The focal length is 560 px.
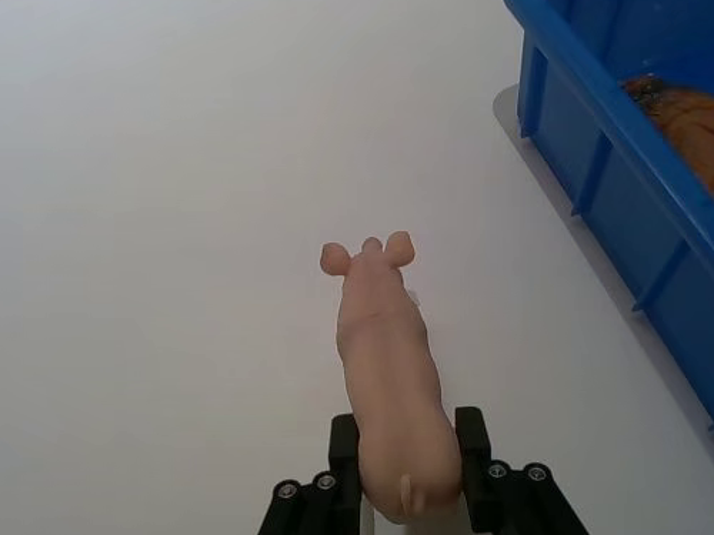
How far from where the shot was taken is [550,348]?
0.202 meters

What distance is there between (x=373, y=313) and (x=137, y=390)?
0.105m

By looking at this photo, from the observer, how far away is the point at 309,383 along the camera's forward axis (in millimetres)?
209

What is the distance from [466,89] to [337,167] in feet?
0.249

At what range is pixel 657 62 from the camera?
0.821ft

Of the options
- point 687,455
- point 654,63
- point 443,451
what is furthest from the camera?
point 654,63

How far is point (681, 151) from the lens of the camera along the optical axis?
0.639ft

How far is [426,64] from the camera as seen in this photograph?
27.9cm

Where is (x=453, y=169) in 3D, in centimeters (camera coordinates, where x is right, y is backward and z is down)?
(4.3, -24.7, -4.4)

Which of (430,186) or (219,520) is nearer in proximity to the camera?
(219,520)

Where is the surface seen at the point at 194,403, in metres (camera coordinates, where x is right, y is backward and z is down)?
(-0.059, -0.211, 0.049)

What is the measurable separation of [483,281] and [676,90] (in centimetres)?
10.2

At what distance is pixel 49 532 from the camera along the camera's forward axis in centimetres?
19.6

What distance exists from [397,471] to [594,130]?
12.8cm

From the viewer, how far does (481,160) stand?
248 mm

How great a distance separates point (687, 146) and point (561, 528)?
14.1cm

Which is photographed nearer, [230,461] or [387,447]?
[387,447]

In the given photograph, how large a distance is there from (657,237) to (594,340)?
4.7cm

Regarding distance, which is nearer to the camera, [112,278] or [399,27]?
[112,278]

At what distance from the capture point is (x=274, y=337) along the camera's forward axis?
21.9 cm

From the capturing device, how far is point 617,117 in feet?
0.517

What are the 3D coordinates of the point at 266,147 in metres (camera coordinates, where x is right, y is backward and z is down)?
(-0.042, -0.265, -0.056)

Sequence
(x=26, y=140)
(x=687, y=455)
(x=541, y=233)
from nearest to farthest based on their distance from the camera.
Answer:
(x=687, y=455)
(x=541, y=233)
(x=26, y=140)
